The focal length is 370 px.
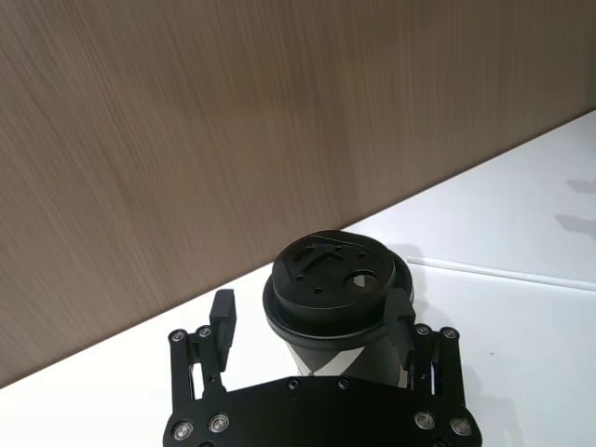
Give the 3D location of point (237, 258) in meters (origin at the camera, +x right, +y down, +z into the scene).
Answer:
(-0.066, 0.036, 0.404)

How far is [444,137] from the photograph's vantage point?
474mm

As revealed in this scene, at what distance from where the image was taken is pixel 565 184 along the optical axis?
43.3cm

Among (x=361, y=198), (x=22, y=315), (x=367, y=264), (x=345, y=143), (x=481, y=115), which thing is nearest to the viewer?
(x=367, y=264)

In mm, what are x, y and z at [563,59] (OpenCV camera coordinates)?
(378, -236, 515)

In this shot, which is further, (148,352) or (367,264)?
(148,352)

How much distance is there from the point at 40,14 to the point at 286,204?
0.848 feet

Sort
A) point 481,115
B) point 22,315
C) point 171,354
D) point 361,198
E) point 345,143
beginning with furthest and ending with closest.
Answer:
point 481,115, point 361,198, point 345,143, point 22,315, point 171,354

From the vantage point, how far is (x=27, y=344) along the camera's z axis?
1.101ft

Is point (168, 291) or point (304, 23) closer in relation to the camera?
point (304, 23)

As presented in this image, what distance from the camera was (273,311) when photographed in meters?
0.200

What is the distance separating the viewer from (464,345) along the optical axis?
27.0 cm

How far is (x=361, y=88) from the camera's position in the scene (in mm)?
394

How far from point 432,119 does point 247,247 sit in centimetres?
27.7

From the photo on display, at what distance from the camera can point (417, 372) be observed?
13.6 centimetres

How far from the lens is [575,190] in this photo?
1.375 ft

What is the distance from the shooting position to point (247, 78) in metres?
0.337

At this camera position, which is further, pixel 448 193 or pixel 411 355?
pixel 448 193

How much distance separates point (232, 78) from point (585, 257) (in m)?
0.356

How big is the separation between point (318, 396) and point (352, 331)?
2.87 inches

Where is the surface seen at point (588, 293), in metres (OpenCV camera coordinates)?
(0.233, 0.055, 0.290)

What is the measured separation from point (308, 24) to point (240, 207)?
18.8cm

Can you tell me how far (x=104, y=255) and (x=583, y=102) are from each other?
710 millimetres
